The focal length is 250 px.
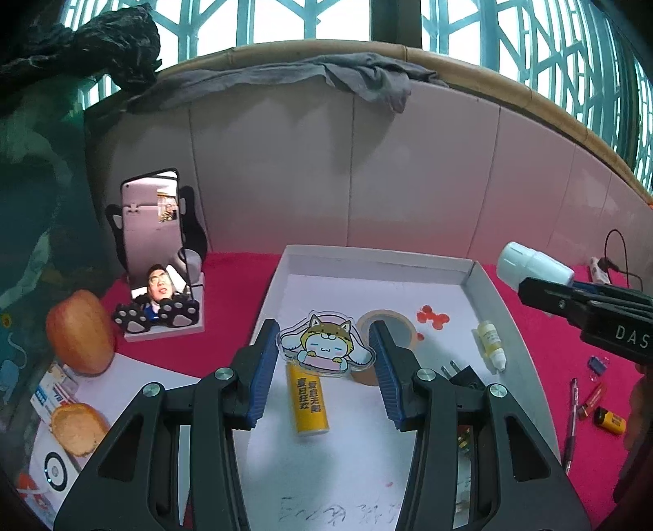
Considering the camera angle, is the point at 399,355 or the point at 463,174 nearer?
the point at 399,355

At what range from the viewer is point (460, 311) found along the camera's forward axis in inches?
10.69

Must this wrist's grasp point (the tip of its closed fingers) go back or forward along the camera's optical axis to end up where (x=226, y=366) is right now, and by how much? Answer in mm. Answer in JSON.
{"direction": "forward", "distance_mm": 79}

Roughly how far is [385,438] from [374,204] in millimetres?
259

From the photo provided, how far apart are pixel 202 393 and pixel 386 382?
0.064m

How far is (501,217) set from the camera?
30.9cm

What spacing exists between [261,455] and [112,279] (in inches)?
13.57

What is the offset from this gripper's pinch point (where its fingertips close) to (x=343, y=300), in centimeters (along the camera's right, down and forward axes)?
(2.3, 0.1, 15.4)

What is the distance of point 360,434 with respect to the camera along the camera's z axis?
164mm

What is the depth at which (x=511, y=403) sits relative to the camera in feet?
0.180

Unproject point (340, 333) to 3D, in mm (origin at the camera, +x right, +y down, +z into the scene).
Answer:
(8, 29, 110)

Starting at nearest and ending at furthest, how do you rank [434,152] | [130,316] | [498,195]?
[130,316], [434,152], [498,195]

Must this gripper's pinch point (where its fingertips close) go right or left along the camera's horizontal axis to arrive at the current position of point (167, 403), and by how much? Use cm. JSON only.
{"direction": "left", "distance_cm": 5.1}

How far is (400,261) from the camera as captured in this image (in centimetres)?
29.9

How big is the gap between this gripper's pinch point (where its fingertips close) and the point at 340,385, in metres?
0.097

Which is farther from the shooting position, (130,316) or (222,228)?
(222,228)

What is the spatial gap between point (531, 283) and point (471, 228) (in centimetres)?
22.8

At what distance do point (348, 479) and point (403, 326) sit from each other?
0.427 feet

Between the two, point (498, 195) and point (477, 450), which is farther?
point (498, 195)

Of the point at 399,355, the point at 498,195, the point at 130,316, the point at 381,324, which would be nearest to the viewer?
the point at 399,355

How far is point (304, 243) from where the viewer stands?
34.0 cm

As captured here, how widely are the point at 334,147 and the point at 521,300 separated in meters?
0.242

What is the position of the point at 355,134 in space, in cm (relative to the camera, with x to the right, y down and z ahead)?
(3.6, -15.1, 25.7)

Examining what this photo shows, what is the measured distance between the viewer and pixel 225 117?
239 millimetres

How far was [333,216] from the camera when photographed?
1.043 ft

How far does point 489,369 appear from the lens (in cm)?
20.4

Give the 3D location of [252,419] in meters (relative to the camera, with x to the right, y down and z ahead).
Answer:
(-0.022, 0.047, 0.066)
